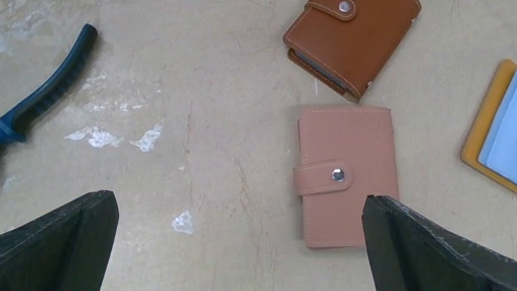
lateral correction for the brown wallet at (x=343, y=36): right
gripper approach offset of the brown wallet at (x=343, y=36) (cm): 21
